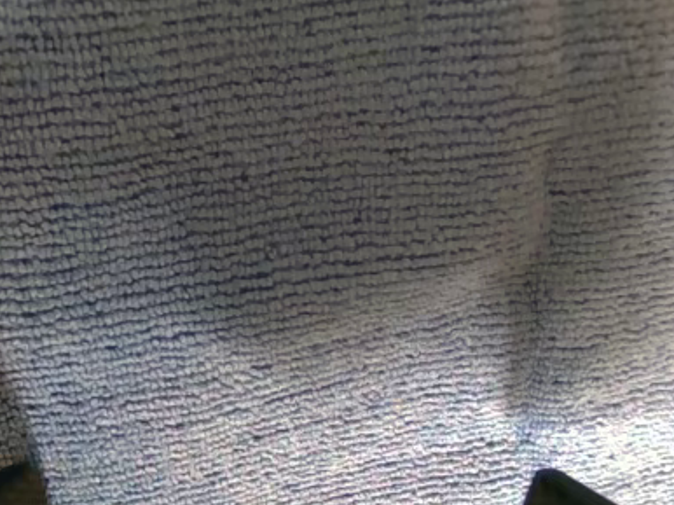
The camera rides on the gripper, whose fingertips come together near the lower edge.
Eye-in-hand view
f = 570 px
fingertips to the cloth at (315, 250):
4.2 centimetres.
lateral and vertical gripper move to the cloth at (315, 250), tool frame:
0.7 centimetres right, 3.7 centimetres up.
